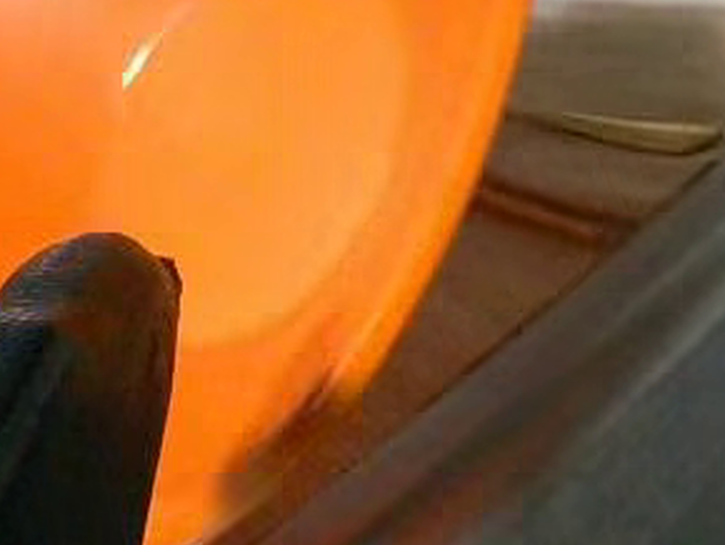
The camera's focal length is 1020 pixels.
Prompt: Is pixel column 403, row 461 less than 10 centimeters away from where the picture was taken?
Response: No.

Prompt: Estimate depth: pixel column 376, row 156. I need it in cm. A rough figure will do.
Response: 16 centimeters.

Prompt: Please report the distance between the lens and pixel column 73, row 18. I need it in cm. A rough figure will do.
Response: 22 centimeters.

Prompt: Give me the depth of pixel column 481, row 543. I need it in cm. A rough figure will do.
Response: 20 centimeters.

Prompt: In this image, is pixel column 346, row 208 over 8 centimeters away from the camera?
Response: Yes.

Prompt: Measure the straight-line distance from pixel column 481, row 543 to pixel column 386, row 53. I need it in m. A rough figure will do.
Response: 0.10 meters.

